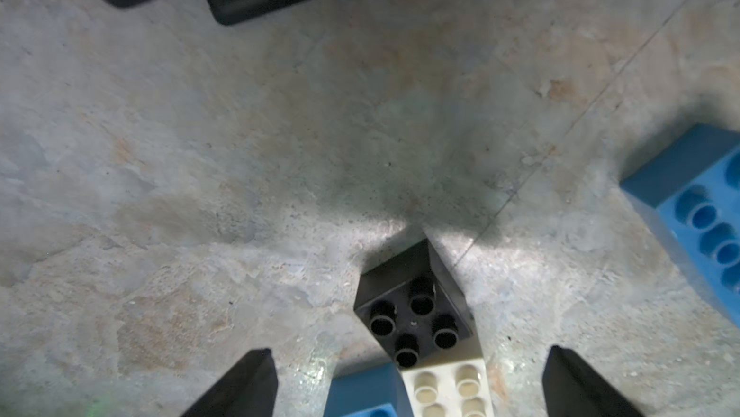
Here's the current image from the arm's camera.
In the image from the wrist camera, what shift lines the gripper up on the white brick at pixel [450, 400]?
A: right 17 mm, then up 39 mm
B: right 17 mm, then down 39 mm
B

Where does the black brick at pixel [413, 317] sit laterally compared with the fingertips? No need to be exact.
Right 2 mm

If the end effector travels 30 mm straight along where it's pointed, does it stop short of the black brick at pixel [413, 317]?
A: No
B: Yes
A

Tell me how much farther the gripper must advance to line up with the white brick at pixel [450, 400].
A: 57 mm
B: 27 mm
C: 13 mm
C

